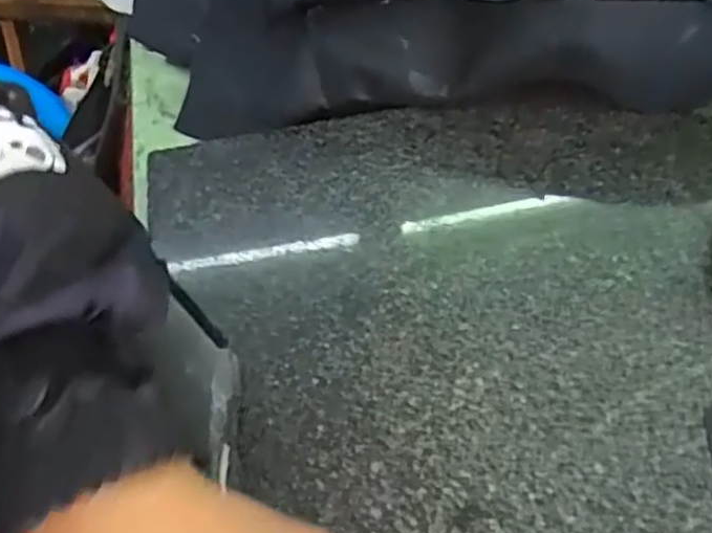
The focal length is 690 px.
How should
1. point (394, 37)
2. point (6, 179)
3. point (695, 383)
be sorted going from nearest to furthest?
point (6, 179)
point (695, 383)
point (394, 37)

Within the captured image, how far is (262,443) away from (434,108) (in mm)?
220

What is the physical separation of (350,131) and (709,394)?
0.23 m

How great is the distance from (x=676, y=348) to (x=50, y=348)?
25.3 centimetres

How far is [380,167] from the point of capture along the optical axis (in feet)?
1.24

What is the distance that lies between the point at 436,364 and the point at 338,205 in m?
0.11

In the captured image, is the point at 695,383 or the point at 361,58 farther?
the point at 361,58

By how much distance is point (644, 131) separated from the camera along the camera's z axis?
0.38 metres

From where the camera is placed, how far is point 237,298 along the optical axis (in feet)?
1.08

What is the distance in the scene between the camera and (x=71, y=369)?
0.20 m

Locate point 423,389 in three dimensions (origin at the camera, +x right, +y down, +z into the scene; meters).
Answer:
(0.029, 0.053, 0.296)

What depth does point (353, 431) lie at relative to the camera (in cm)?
28.7

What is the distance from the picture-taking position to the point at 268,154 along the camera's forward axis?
38.5 cm

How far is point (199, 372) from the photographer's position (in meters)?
0.30

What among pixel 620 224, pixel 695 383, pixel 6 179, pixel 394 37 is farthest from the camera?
pixel 394 37

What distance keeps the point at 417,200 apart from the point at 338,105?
91 millimetres

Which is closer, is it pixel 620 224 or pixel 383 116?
pixel 620 224

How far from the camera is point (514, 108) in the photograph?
396 millimetres

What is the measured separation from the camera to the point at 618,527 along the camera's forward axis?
0.847ft

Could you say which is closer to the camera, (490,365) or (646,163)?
(490,365)

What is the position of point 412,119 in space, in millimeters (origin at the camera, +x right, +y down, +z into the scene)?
(33, -86, 399)

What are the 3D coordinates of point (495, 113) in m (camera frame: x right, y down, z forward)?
(0.081, -0.089, 0.397)

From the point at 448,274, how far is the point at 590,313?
0.07 metres
